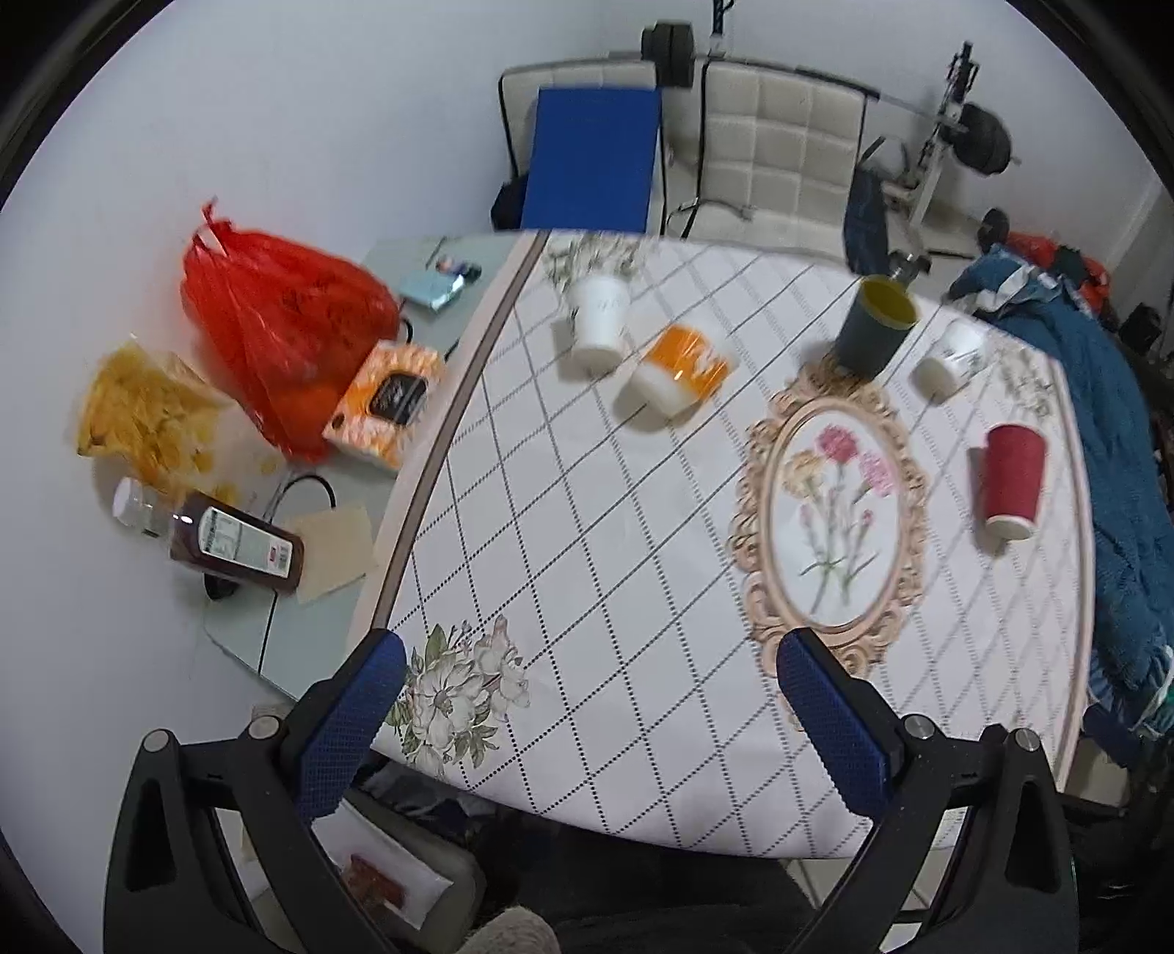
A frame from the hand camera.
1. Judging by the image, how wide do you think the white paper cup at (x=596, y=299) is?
5.3 centimetres, roughly.
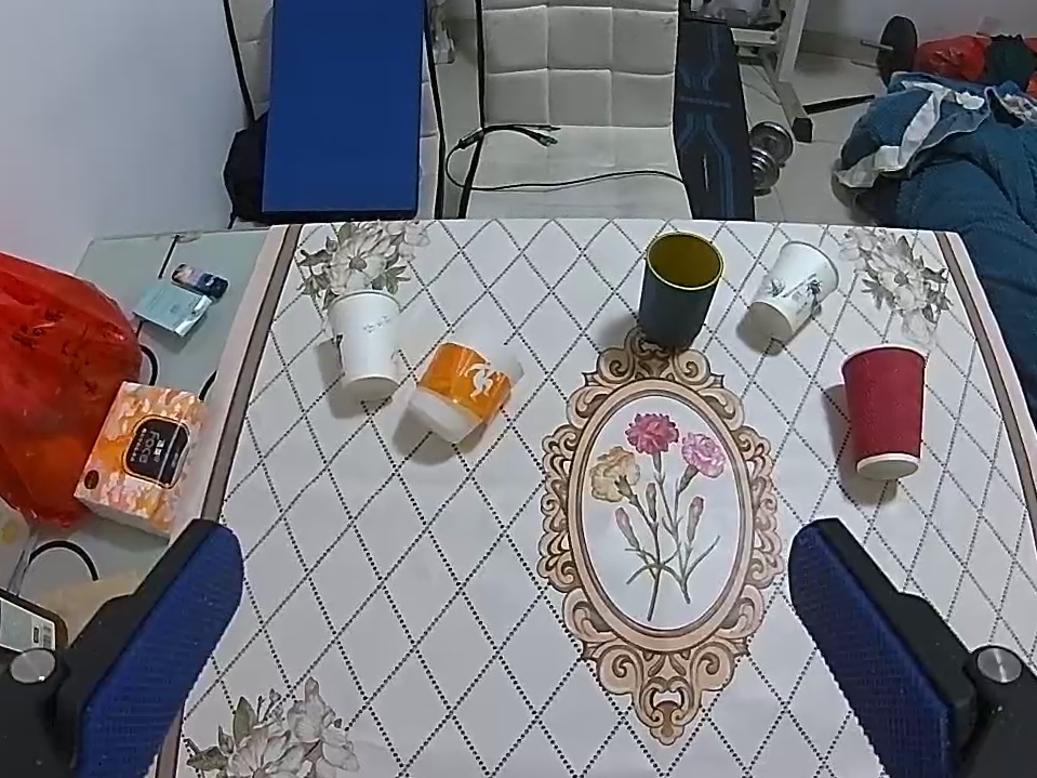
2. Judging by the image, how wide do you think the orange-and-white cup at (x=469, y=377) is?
7.5 centimetres, roughly.
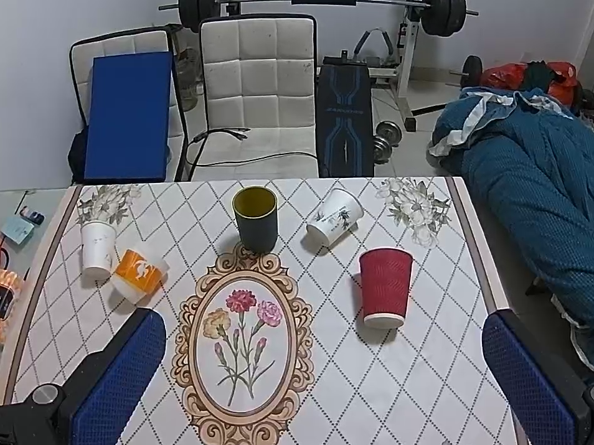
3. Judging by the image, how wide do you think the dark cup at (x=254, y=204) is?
6.4 centimetres, roughly.
